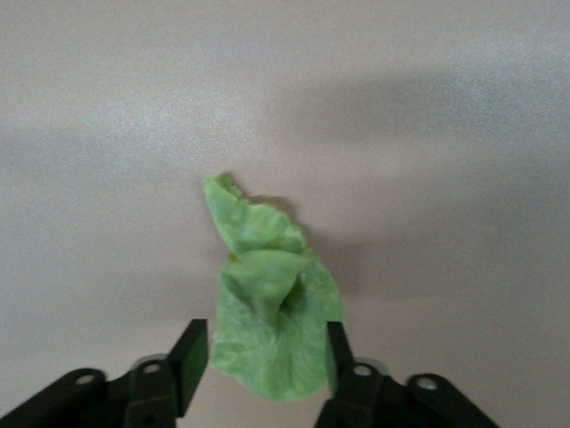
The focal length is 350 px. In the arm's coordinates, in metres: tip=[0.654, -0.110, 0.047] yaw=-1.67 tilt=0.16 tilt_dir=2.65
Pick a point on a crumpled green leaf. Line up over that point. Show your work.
Crumpled green leaf: pixel (268, 312)
Spot straight below the gripper: (271, 324)
Offset right in the picture ≈ -0.001 m
Offset up in the picture ≈ 0.008 m
Picture right, in the arm's axes = (cos(yaw), sin(yaw)) = (cos(-1.67), sin(-1.67)) = (-0.099, -0.995)
Picture up, in the arm's axes = (-sin(yaw), cos(yaw)) = (0.995, -0.099)
Move = offset right × picture right + offset up × picture up = -0.001 × (-0.099, -0.995) + 0.008 × (0.995, -0.099) = (0.008, 0.000) m
New position = tip + move = (0.654, -0.110) + (0.008, 0.000) = (0.662, -0.110) m
Length of the move = √(0.008² + 0.000²) = 0.008 m
Already lined up (within 0.02 m)? 0.008 < 0.02, so yes
